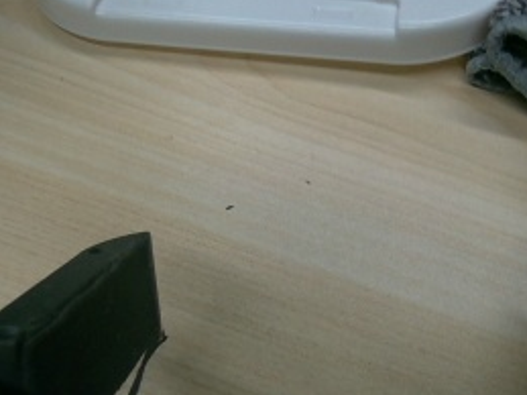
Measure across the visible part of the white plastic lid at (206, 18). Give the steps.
Real size ~ 13.8 cm
Edge pixels: (49, 18), (485, 18)
Apparent size = 485 - 49 = 436 px
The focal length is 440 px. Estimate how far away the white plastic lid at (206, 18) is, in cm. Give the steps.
Depth = focal length * real size / apparent size = 440 * 13.8 / 436 = 13.9 cm
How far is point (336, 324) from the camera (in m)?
0.105
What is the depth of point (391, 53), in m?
0.134
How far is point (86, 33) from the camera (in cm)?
14.3
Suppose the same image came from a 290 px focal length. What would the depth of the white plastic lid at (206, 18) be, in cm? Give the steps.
Depth = focal length * real size / apparent size = 290 * 13.8 / 436 = 9.2 cm
